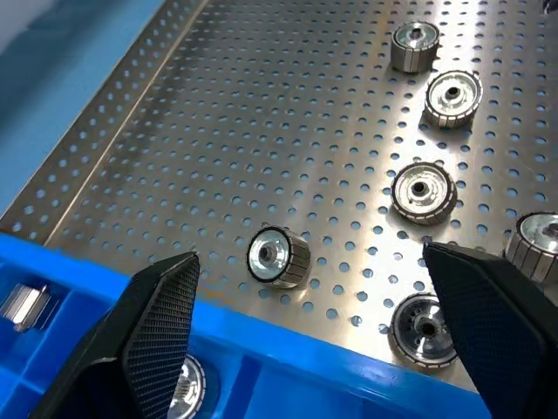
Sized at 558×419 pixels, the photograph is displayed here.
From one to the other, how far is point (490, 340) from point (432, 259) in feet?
0.105

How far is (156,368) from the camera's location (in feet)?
0.234

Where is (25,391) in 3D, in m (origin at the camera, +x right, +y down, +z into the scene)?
(-0.148, 0.104, 0.197)

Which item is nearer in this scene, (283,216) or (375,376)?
(375,376)

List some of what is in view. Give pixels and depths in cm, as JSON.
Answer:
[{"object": "sixth", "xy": [277, 257], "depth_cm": 23.5}]

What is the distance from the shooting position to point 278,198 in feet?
0.944

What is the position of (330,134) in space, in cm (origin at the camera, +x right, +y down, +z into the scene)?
(4.5, -6.9, 30.6)

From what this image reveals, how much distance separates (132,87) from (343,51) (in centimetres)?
23.8

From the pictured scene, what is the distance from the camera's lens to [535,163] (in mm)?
249

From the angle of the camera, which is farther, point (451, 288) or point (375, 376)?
point (375, 376)

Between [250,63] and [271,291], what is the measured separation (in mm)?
263

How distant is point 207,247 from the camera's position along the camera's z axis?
0.282 metres

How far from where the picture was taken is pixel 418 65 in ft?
0.995

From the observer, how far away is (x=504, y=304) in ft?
0.223

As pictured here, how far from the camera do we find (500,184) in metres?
0.246

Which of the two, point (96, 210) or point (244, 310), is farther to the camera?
point (96, 210)

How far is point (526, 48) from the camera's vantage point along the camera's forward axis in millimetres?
295

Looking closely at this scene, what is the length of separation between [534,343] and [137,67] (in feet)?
1.430
